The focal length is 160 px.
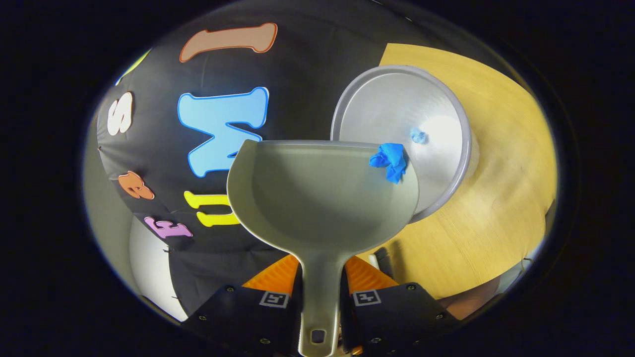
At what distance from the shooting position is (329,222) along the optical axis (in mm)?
152

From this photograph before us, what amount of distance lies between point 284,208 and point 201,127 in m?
0.47

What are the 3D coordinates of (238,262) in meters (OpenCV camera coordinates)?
(-0.533, 0.604, 0.831)

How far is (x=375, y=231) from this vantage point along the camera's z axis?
13.9 centimetres

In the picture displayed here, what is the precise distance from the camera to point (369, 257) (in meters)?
0.53

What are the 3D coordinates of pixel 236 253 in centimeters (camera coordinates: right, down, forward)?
(-55.2, 53.9, 86.5)

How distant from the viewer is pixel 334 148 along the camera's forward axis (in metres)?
0.18

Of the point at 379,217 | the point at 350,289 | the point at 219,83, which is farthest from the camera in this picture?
the point at 219,83

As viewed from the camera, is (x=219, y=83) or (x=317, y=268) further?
(x=219, y=83)

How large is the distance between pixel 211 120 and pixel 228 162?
0.19 metres

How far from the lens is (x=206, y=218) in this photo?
2.009 feet

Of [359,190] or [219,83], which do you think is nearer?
[359,190]

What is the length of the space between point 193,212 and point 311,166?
72.2cm

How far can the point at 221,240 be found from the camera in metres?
0.74

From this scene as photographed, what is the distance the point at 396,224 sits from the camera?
0.12 m

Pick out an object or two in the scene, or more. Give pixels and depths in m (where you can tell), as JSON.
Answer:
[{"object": "open garbage bin", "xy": [396, 99]}, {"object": "grey dustpan", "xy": [317, 198], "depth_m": 0.163}]

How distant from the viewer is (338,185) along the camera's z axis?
0.17 meters

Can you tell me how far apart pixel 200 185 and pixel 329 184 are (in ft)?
1.95
